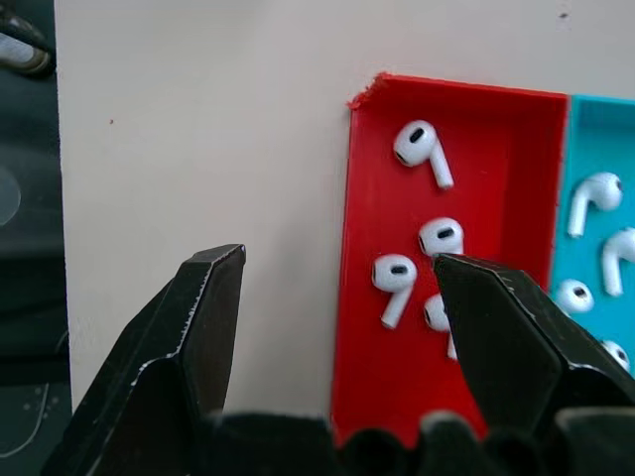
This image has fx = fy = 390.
farther of pixel (x=197, y=297) and pixel (x=377, y=289): pixel (x=377, y=289)
farther of pixel (x=499, y=231) and pixel (x=464, y=303): pixel (x=499, y=231)
farther of pixel (x=503, y=274) and the red tray at (x=496, y=130): red tray at (x=496, y=130)
direct distance pixel (x=113, y=304)–the red tray at (x=496, y=130) (mm): 174
sensor-to-earbuds at (x=394, y=287) distance (mm): 160
Distance (the earbuds at (x=394, y=287), pixel (x=464, y=303)) (mm): 70
distance pixel (x=503, y=274) to pixel (x=197, y=297) (mm): 58
